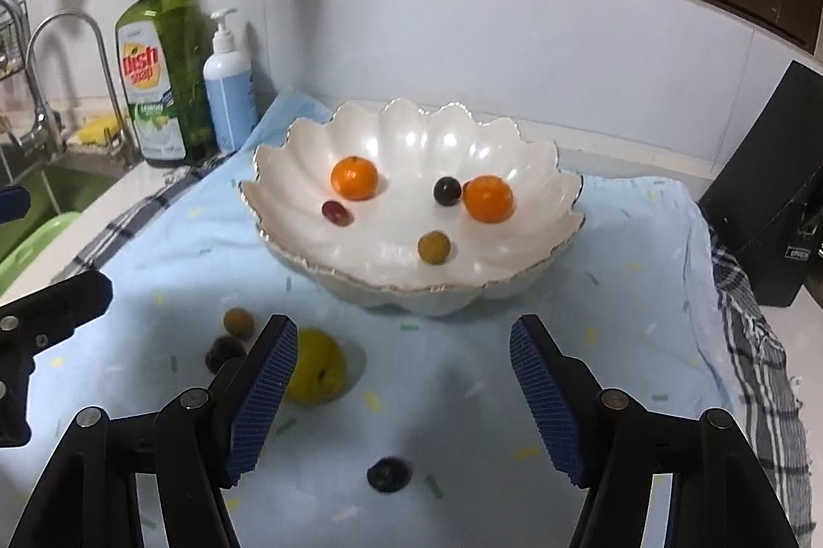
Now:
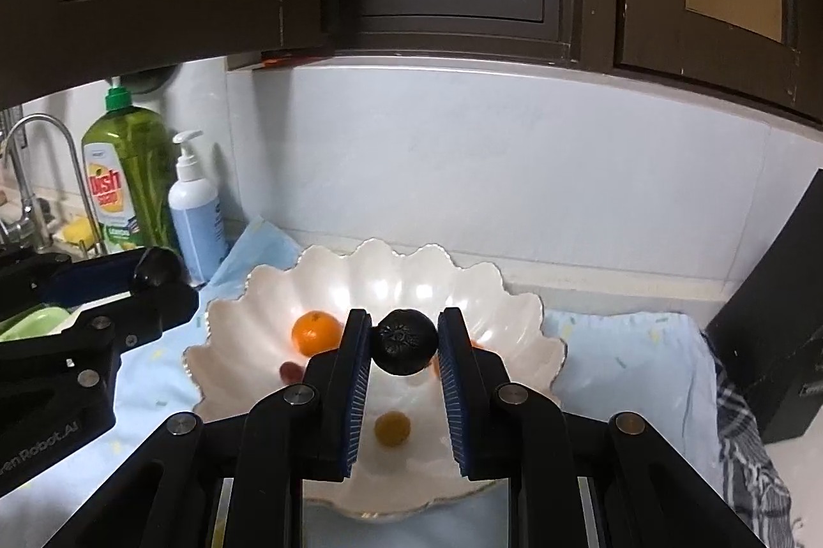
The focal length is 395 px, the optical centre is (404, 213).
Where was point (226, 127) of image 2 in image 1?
[260, 6]
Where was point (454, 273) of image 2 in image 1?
[476, 127]
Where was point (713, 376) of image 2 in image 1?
[707, 236]
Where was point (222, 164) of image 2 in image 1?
[254, 42]
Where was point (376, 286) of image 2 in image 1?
[405, 137]
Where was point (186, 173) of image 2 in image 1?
[222, 46]
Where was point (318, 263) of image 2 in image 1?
[352, 117]
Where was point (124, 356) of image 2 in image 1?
[161, 220]
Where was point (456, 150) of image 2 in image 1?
[478, 20]
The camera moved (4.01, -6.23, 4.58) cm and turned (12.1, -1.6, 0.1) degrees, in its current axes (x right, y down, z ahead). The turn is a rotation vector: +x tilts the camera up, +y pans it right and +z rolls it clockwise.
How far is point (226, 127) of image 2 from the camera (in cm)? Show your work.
In image 1: (260, 6)
Lens distortion: too large to triangulate
Estimated depth: about 41.6 cm
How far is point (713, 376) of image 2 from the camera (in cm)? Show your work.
In image 1: (707, 236)
Lens distortion: too large to triangulate
Estimated depth: about 26.0 cm
